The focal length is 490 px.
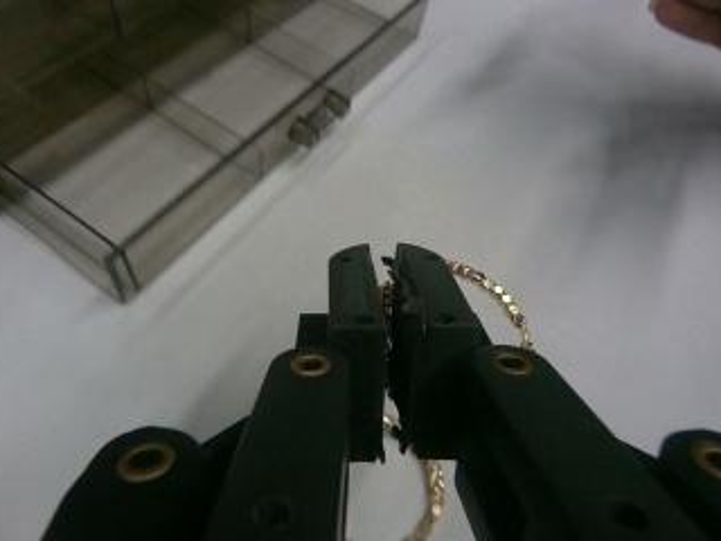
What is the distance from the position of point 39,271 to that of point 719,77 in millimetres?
389

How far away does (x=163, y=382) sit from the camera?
0.533 ft

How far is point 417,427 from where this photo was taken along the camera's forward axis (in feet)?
0.27

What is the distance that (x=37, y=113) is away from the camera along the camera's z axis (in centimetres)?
20.9

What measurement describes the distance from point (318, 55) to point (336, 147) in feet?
0.23

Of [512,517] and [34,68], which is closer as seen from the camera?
[512,517]

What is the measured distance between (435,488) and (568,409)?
105 millimetres

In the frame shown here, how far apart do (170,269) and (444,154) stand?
140 millimetres

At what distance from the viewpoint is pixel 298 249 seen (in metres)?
0.20

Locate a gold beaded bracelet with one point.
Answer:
[494, 291]

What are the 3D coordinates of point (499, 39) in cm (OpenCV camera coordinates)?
(8.5, -14.2, 30.3)

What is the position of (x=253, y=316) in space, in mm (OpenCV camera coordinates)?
(-40, 17, 180)

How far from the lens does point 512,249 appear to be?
0.708ft

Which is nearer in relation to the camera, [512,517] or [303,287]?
[512,517]

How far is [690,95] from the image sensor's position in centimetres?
30.0

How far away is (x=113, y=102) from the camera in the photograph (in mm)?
222

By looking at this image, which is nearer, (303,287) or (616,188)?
(303,287)

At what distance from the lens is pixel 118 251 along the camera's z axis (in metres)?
0.15
